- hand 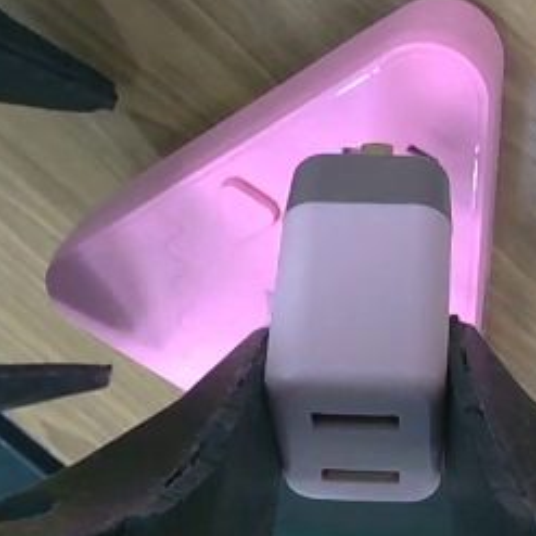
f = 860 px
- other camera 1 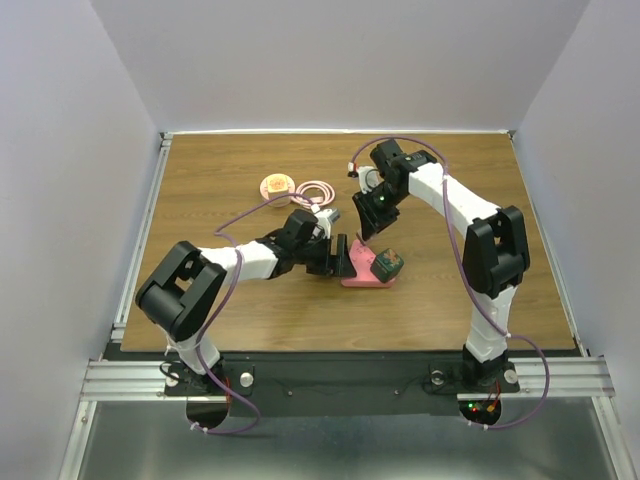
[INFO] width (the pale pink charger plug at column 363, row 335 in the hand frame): 2.6 centimeters
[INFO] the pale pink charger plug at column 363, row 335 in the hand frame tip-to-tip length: 5.8 centimeters
